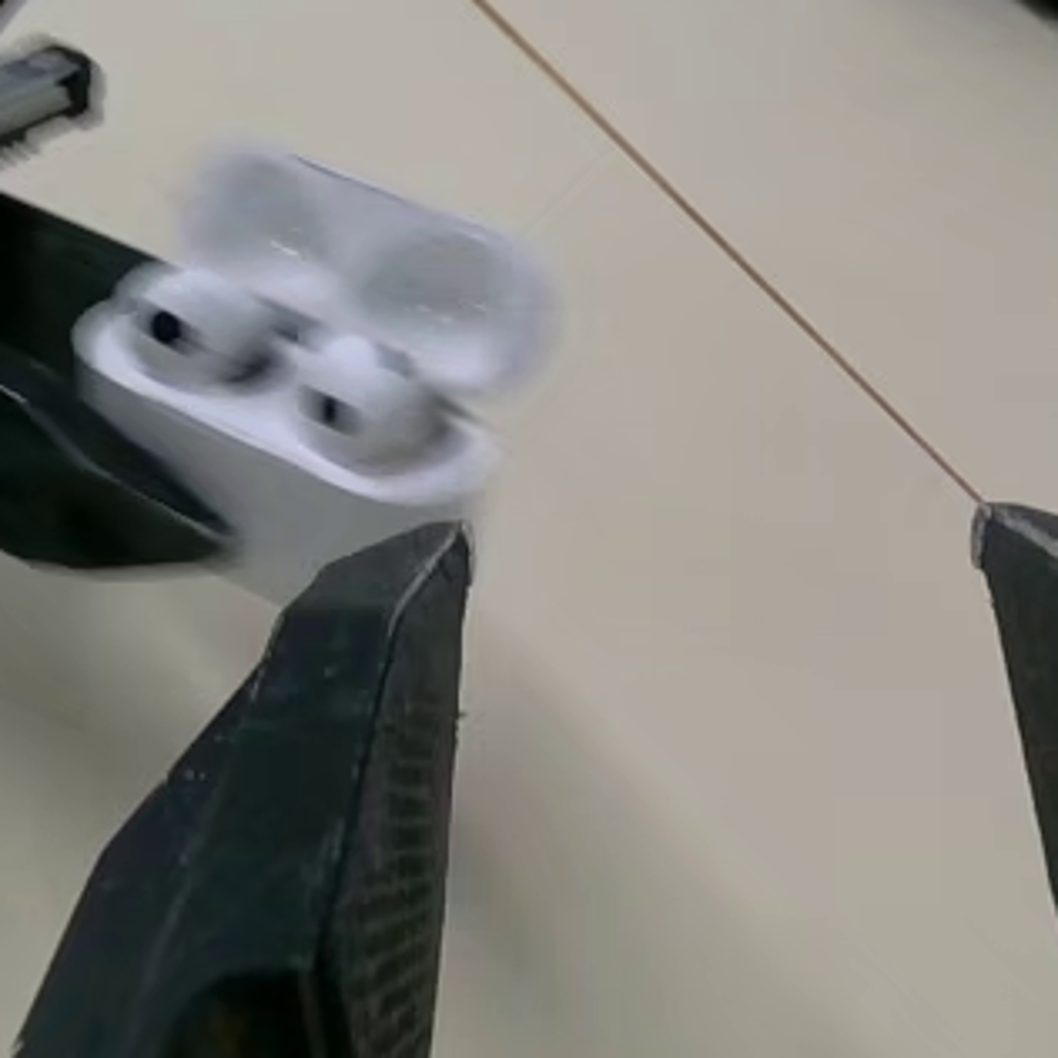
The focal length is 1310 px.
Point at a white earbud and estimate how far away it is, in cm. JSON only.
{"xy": [369, 413], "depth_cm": 15.0}
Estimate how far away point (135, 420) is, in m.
0.155
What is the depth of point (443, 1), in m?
0.490
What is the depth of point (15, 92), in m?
0.196
